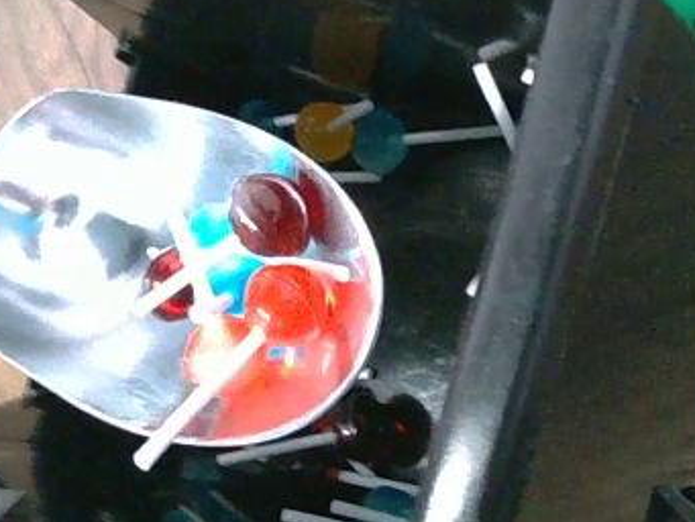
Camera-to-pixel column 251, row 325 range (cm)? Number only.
12.6

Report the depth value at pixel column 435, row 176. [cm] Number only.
19.5

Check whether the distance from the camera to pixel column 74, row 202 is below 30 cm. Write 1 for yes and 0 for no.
1

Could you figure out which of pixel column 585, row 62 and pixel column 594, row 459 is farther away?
pixel column 594, row 459

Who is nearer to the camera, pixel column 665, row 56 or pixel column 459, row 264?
pixel column 665, row 56

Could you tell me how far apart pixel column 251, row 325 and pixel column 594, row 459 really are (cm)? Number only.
5.4

